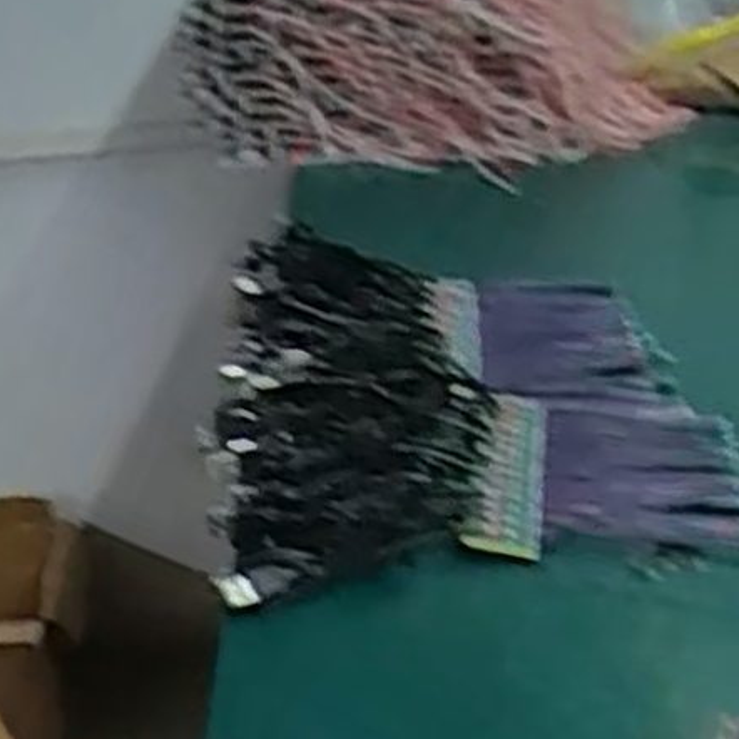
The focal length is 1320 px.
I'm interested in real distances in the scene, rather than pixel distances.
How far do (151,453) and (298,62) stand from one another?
2.393 ft

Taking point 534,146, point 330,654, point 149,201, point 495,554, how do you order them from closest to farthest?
point 330,654 < point 495,554 < point 534,146 < point 149,201

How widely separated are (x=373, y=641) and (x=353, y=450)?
0.12 m

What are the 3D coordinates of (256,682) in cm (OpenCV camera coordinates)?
(-4.5, 12.6, 52.1)

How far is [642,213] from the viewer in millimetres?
1246

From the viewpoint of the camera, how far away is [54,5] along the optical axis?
4.023 ft

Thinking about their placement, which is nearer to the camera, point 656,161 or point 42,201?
point 656,161

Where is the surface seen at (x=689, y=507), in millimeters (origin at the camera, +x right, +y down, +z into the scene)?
(152, 66, 638)

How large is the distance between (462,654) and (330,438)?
0.460 feet

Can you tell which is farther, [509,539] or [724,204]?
[724,204]

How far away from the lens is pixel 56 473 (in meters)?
1.69

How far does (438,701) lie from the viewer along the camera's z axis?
20.17 inches

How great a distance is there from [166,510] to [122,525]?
77 mm

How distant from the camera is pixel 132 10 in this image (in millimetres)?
1185

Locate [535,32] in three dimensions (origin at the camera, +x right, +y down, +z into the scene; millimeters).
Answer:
(137, -278, 1144)

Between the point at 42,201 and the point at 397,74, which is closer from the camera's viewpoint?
the point at 397,74

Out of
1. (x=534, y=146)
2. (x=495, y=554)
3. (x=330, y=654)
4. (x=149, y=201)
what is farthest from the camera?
(x=149, y=201)

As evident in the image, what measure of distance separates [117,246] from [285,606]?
92.1 cm

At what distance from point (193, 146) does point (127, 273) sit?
237 mm

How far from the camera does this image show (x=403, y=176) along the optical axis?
3.816ft

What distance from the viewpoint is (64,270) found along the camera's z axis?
148.5 cm

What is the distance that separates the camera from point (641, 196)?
1233 millimetres

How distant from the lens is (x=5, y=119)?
1.37m
